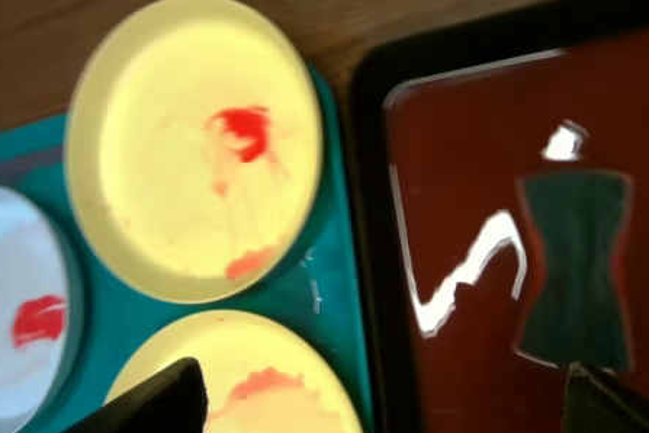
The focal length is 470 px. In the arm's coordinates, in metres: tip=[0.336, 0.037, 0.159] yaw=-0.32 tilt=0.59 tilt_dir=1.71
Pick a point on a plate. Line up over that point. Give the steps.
Plate: at (193, 143)
Going straight down, the gripper lands at: (470, 306)
Gap right in the image: about -0.176 m
Gap up in the image: about 0.099 m
Image right, in the arm's axes = (cos(yaw), sin(yaw)) = (cos(-0.32), sin(-0.32)) = (0.949, -0.315)
Image up, in the arm's axes = (-sin(yaw), cos(yaw)) = (0.315, 0.949)
Move = gap right * image right + gap up * image up = -0.176 * (0.949, -0.315) + 0.099 * (0.315, 0.949) = (-0.136, 0.149) m
Goal = tip + move = (0.336, 0.037) + (-0.136, 0.149) = (0.200, 0.186) m
Distance to move = sqrt((-0.136)^2 + 0.149^2) = 0.202 m
Lined up before moving (within 0.02 m)? 0.202 >= 0.02, so no
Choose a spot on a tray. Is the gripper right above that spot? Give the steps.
Tray: at (307, 297)
Going straight down, the gripper lands at: (470, 306)
Gap right in the image: about -0.095 m
Gap up in the image: about 0.002 m
Image right, in the arm's axes = (cos(yaw), sin(yaw)) = (cos(-0.32), sin(-0.32)) = (0.949, -0.315)
Image up, in the arm's axes = (-sin(yaw), cos(yaw)) = (0.315, 0.949)
Move = gap right * image right + gap up * image up = -0.095 * (0.949, -0.315) + 0.002 * (0.315, 0.949) = (-0.090, 0.032) m
Goal = tip + move = (0.336, 0.037) + (-0.090, 0.032) = (0.246, 0.069) m
Distance to move = sqrt((-0.090)^2 + 0.032^2) = 0.096 m
Lined up (within 0.02 m)? 0.096 >= 0.02, so no
